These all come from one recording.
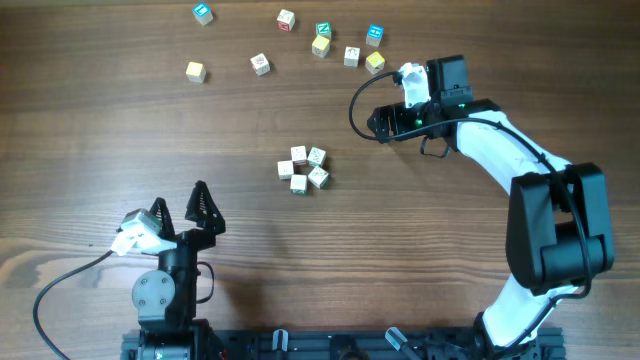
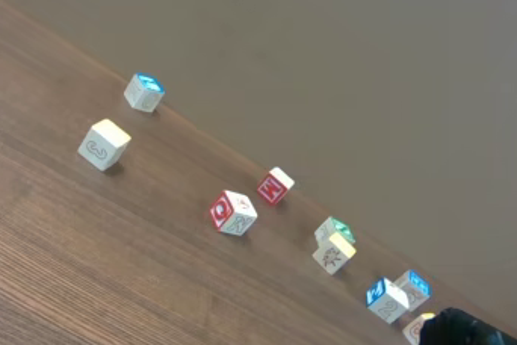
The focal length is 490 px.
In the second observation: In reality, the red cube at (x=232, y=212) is 4 centimetres wide.
